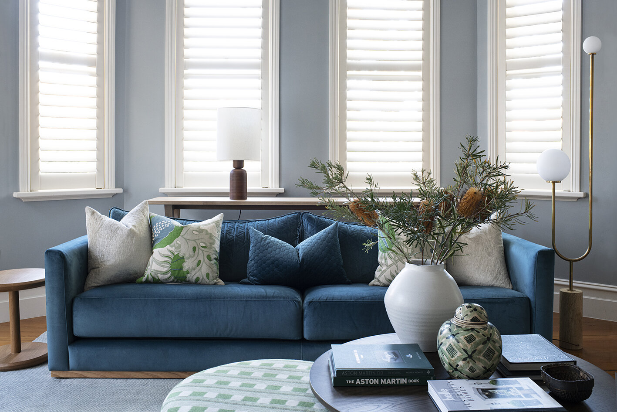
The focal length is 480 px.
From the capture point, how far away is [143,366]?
7.54 feet

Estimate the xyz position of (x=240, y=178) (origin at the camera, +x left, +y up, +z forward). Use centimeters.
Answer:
(49, 19, 344)

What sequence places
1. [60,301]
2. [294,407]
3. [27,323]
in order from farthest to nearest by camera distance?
[27,323] → [60,301] → [294,407]

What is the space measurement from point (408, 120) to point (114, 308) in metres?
2.63

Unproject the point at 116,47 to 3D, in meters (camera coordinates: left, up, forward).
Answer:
(1.51, 1.25, 3.76)

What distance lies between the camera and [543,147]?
360 centimetres

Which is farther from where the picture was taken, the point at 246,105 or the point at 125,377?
the point at 246,105

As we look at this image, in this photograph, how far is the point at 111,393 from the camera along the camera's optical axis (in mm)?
2203

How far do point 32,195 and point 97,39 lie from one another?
130 centimetres

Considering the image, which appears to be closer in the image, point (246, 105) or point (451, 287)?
point (451, 287)

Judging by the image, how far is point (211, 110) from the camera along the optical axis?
150 inches

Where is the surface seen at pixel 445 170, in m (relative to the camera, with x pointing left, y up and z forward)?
(-1.11, 0.29, 3.88)

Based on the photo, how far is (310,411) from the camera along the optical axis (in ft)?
4.33

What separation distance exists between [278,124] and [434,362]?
2723 mm

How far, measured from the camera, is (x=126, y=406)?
2.09m

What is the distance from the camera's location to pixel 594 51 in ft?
10.0

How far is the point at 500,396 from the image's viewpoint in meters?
1.13

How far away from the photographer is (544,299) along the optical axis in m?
2.29

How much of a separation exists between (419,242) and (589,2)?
304 cm

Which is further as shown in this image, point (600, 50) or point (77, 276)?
point (600, 50)

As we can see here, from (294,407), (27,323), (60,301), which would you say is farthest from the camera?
(27,323)

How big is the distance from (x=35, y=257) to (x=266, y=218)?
173 cm

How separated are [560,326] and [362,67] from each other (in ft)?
7.71
